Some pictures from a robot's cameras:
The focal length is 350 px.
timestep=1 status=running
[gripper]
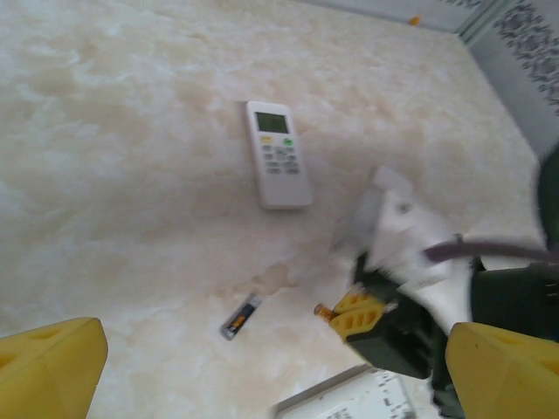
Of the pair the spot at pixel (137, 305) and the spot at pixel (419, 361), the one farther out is the spot at pixel (137, 305).
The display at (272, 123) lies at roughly 38.3 cm from the camera.
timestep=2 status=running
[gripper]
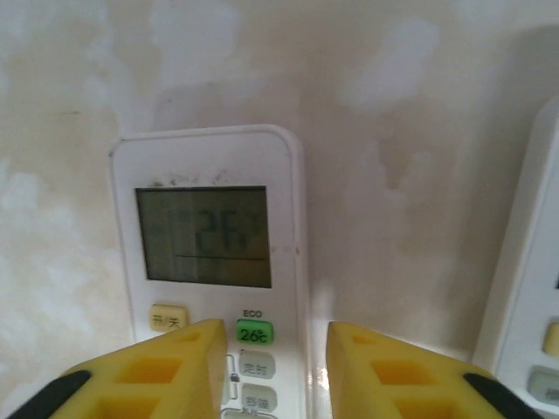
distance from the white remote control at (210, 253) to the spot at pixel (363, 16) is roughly 7.2 cm
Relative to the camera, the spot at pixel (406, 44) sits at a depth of 8.4 cm.
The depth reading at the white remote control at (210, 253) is 9.0 cm.
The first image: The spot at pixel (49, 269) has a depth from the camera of 25.3 cm.
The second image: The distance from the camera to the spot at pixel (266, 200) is 8.3 cm.
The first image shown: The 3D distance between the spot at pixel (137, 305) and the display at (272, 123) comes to 23.3 cm.
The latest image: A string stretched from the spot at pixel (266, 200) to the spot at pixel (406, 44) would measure 5.1 cm.
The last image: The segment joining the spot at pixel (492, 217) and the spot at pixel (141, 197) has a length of 9.1 cm.
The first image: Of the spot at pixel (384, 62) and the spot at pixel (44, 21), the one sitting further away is the spot at pixel (384, 62).
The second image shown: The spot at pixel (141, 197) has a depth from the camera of 9.2 cm.
